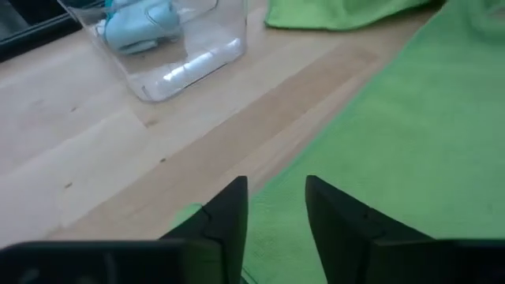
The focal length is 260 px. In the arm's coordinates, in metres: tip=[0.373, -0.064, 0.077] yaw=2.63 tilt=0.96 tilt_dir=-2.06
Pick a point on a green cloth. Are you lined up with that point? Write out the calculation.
Green cloth: pixel (407, 151)
Where the gripper would land, going straight down: (273, 239)
Gap right in the image: about 0.111 m
Gap up in the image: about 0.067 m
Image right, in the arm's axes = (cos(yaw), sin(yaw)) = (cos(2.63), sin(2.63)) = (-0.872, 0.490)
Image up, in the arm's axes = (-sin(yaw), cos(yaw)) = (-0.490, -0.872)
Move = gap right * image right + gap up * image up = 0.111 * (-0.872, 0.490) + 0.067 * (-0.490, -0.872) = (-0.130, -0.004) m
Goal = tip + move = (0.373, -0.064) + (-0.130, -0.004) = (0.243, -0.068) m
Distance to move = sqrt((-0.130)^2 + (-0.004)^2) = 0.130 m
Lined up (within 0.02 m)? 0.130 >= 0.02, so no
